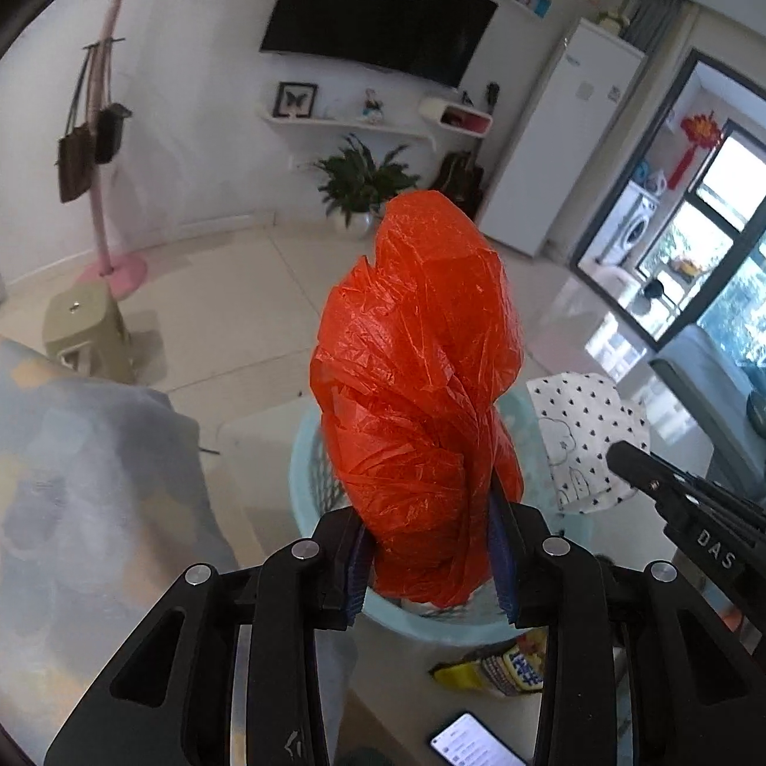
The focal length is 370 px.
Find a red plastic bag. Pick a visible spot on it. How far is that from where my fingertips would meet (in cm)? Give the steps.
Where the fingertips would meet: pixel (429, 484), depth ≈ 13.1 cm
Red plastic bag: pixel (418, 352), depth ≈ 9.3 cm
Ahead = object depth - fingertip depth = 9.3 - 13.1 = -3.8 cm
Right of the fingertips ≈ -0.3 cm
Down from the fingertips ≈ -4.4 cm
Distance = sqrt(ahead^2 + right^2 + down^2) = sqrt((-3.8)^2 + (-0.3)^2 + (-4.4)^2) = 5.8 cm
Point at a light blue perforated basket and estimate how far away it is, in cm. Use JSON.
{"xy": [476, 623], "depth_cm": 19.5}
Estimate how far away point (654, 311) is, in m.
2.442
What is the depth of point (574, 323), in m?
1.873
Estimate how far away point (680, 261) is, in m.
2.396
